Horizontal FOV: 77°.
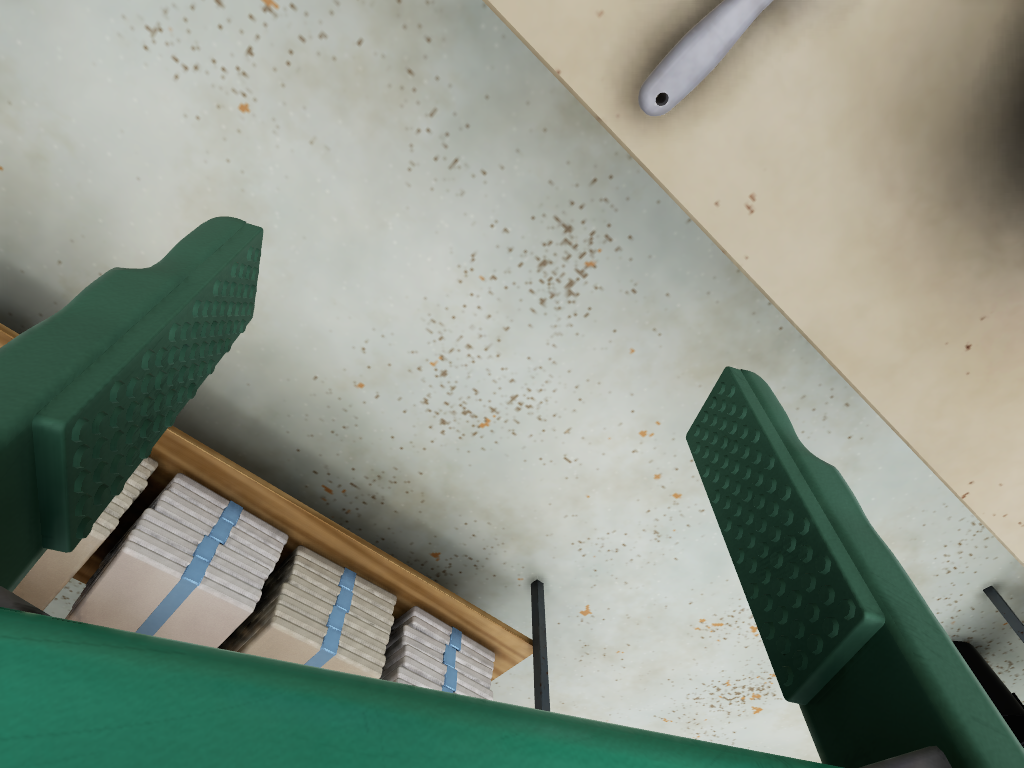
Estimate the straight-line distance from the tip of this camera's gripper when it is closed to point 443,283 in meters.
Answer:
1.36

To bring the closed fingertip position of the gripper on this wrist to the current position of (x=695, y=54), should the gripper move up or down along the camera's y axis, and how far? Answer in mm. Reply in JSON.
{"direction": "up", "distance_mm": 209}

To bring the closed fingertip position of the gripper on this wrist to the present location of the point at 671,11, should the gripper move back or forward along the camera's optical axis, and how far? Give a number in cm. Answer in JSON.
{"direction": "forward", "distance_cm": 30.0}

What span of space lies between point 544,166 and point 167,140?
30.29 inches

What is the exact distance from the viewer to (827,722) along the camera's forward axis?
0.315ft

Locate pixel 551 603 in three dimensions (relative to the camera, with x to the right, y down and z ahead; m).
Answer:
(0.126, 0.701, 2.059)

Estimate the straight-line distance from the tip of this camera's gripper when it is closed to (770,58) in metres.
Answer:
0.43

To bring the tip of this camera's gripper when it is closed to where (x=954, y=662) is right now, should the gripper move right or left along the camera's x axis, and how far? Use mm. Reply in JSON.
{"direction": "right", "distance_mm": 63}

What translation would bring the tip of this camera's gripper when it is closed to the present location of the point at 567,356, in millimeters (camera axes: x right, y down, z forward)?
(140, -58, 1433)

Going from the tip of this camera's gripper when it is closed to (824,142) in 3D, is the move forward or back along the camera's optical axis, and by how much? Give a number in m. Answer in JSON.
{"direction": "forward", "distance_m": 0.346}

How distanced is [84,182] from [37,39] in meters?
0.27

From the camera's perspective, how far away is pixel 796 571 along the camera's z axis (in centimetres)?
10.6

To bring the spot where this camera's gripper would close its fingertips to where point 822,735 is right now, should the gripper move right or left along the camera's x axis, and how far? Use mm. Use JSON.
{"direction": "right", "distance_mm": 50}

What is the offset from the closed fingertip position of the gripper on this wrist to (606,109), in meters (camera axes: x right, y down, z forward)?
(0.074, -0.195, 0.333)

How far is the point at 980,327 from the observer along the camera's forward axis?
1.888 feet

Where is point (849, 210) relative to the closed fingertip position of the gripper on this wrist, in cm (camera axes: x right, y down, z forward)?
(27.6, -13.0, 37.4)

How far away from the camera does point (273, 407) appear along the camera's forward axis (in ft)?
5.44

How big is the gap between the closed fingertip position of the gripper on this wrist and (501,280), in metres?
1.35

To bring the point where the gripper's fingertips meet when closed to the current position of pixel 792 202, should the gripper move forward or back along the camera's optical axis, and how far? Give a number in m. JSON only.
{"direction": "forward", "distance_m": 0.370}

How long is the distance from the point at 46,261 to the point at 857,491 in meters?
2.13
